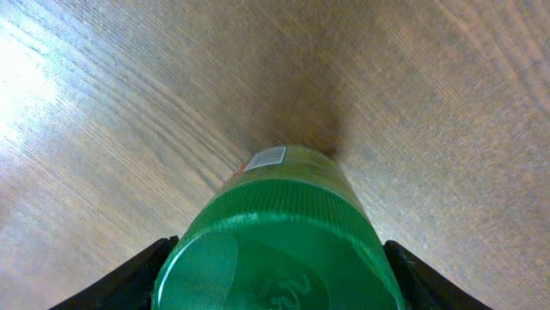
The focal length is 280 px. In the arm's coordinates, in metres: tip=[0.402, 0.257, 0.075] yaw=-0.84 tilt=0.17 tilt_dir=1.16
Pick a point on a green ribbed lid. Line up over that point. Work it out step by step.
Green ribbed lid: at (278, 250)
Spot straight below the gripper: (271, 256)
Error right in the image ≈ 0.002 m
Error up in the image ≈ 0.007 m
Image right, in the arm's axes = (cos(yaw), sin(yaw)) = (cos(-0.84), sin(-0.84)) = (0.667, -0.745)
Image up, in the arm's axes = (-sin(yaw), cos(yaw)) = (0.745, 0.667)
Move = error right × image right + error up × image up = 0.002 × (0.667, -0.745) + 0.007 × (0.745, 0.667) = (0.007, 0.003) m
Goal = tip + move = (0.402, 0.257) + (0.007, 0.003) = (0.409, 0.260) m
Distance to move = √(0.007² + 0.003²) = 0.008 m
Already lined up (within 0.02 m)? 0.008 < 0.02, so yes
